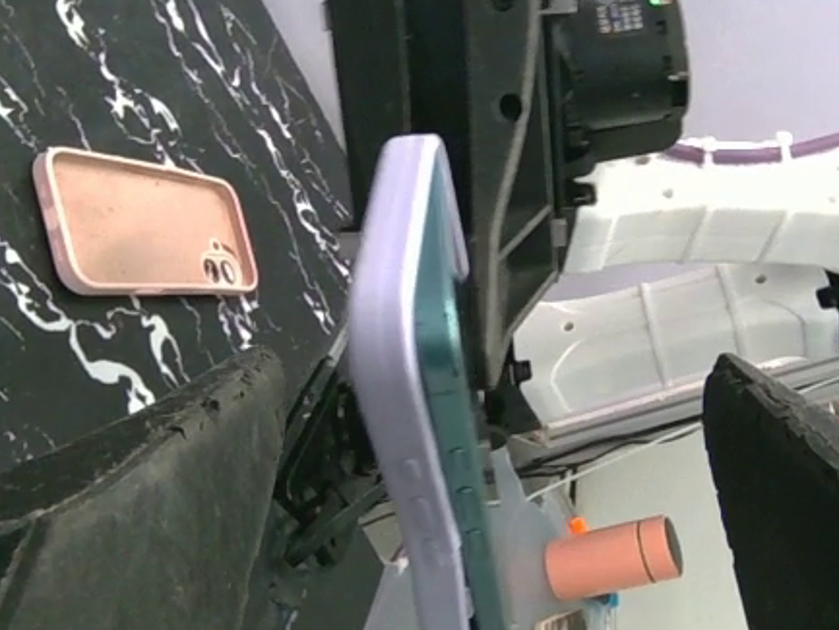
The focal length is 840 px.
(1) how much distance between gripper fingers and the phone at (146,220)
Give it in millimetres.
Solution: 376
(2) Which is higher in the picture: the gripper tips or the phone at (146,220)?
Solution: the phone at (146,220)
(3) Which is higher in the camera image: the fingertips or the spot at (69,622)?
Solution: the fingertips
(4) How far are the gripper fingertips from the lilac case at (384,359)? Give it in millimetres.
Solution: 19
